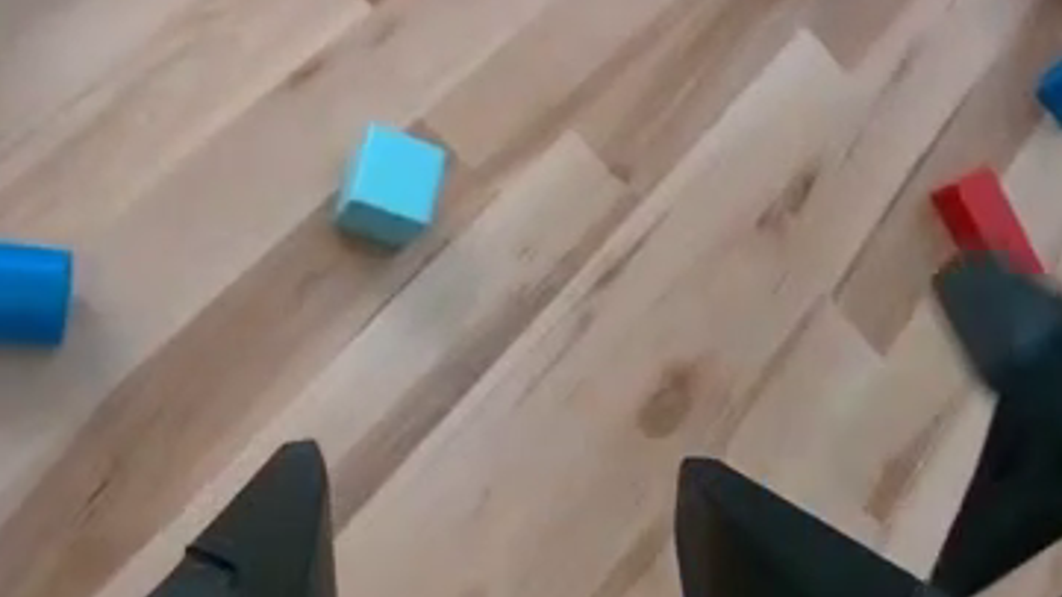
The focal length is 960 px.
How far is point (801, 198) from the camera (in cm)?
43.7
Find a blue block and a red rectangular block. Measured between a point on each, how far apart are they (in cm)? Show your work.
Blue block: pixel (395, 169), depth ~ 33.2 cm
Red rectangular block: pixel (972, 201), depth ~ 45.7 cm
Offset across the image ~ 26.5 cm
Depth offset = 45.7 - 33.2 = 12.5 cm
Distance = sqrt(offset across the image**2 + depth offset**2) = sqrt(26.5**2 + 12.5**2) = 29.3 cm
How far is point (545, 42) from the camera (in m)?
0.401
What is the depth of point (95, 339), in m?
0.312
